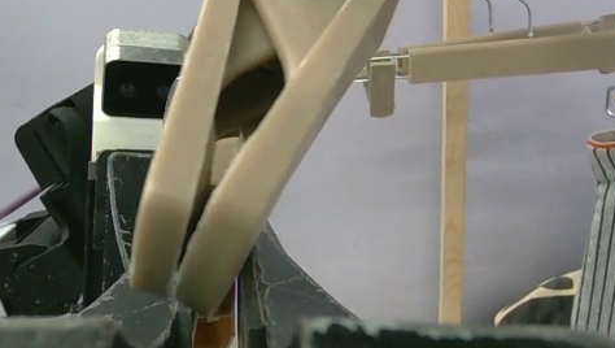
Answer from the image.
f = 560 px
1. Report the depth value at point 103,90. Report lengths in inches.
Approx. 10.3 in.
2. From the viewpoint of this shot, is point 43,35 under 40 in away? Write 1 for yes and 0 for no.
1
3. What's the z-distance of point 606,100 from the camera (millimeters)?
Approx. 770 mm.
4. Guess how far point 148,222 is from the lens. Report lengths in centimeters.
Approx. 8.7 cm.
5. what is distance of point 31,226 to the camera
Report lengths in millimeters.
Approx. 371 mm.
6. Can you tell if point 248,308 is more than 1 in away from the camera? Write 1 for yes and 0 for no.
1
